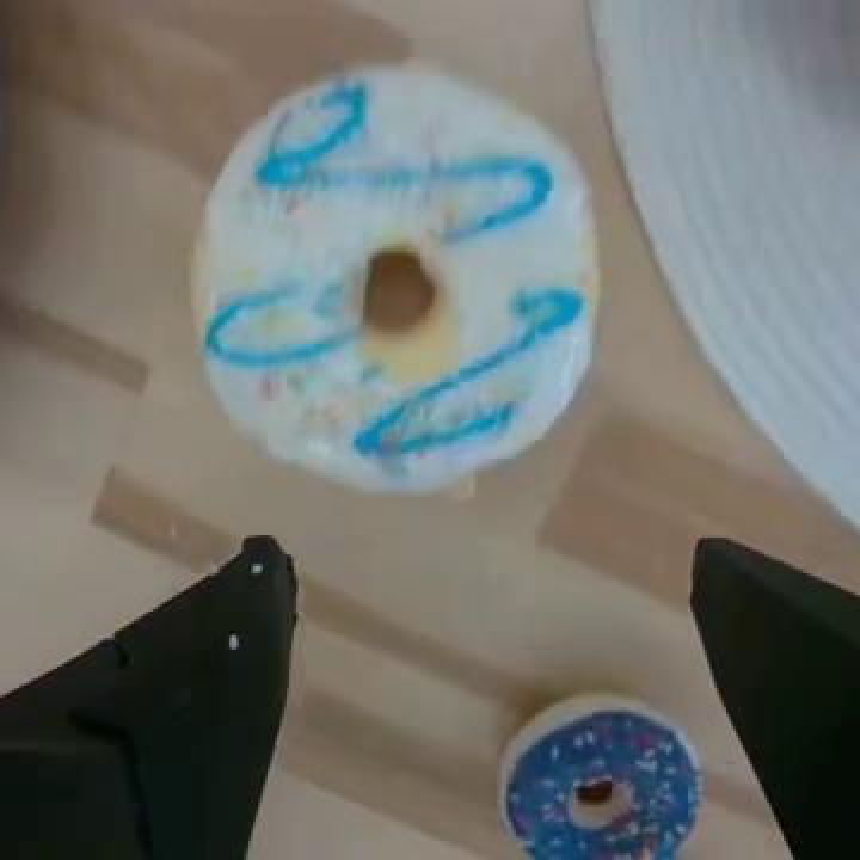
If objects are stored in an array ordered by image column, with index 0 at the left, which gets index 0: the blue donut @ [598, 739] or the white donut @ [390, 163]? The white donut
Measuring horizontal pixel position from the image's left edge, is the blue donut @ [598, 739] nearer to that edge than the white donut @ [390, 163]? No
